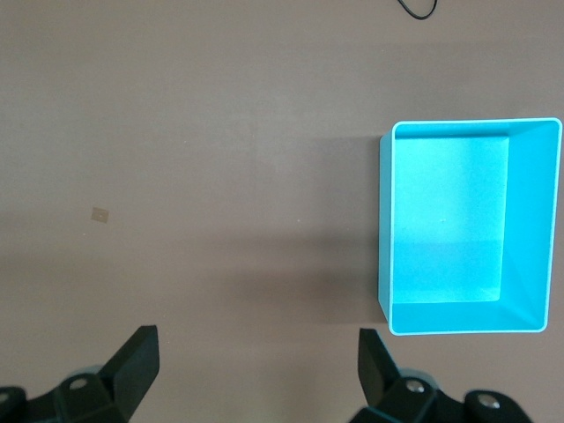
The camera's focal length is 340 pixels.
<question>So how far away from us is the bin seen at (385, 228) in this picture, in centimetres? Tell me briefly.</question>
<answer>Depth: 54 centimetres.</answer>
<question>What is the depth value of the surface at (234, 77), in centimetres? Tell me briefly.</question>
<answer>Approximately 57 centimetres.</answer>
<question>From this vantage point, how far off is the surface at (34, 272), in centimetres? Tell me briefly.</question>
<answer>62 centimetres or so.</answer>
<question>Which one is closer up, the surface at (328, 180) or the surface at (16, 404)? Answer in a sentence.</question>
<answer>I'd say the surface at (16, 404).</answer>
